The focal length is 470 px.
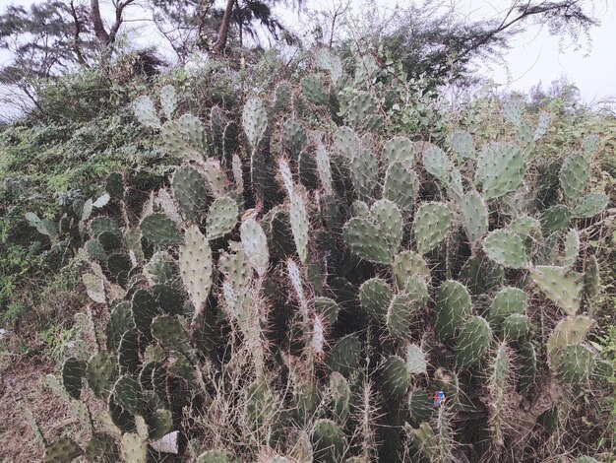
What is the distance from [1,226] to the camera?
409cm

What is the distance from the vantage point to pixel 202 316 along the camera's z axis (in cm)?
232

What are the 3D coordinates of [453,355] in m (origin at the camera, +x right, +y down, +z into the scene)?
(0.67, 0.57, 2.16)

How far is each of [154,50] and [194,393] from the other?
6.36m

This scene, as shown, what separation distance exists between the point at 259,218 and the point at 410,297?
1.06m

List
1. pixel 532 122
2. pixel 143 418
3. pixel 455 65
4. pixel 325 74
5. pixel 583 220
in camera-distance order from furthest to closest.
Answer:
1. pixel 455 65
2. pixel 325 74
3. pixel 532 122
4. pixel 583 220
5. pixel 143 418

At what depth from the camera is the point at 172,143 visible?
2.94m

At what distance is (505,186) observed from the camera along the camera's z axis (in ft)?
7.90

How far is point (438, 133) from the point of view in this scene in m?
3.99

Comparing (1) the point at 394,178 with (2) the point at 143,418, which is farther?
(1) the point at 394,178

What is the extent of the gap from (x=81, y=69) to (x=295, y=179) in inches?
179

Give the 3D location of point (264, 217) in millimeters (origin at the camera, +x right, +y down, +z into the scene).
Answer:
(-240, -78, 2557)

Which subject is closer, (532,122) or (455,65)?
(532,122)

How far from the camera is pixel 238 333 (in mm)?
2320

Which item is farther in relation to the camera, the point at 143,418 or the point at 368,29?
the point at 368,29

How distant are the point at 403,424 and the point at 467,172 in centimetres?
188

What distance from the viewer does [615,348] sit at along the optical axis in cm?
211

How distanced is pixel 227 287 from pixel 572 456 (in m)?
1.72

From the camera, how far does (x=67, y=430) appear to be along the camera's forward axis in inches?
104

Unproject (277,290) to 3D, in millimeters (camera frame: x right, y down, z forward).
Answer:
(-153, 290, 2311)

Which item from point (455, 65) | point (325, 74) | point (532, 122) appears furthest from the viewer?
point (455, 65)

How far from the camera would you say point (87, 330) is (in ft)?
8.82

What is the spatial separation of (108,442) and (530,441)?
6.38 ft
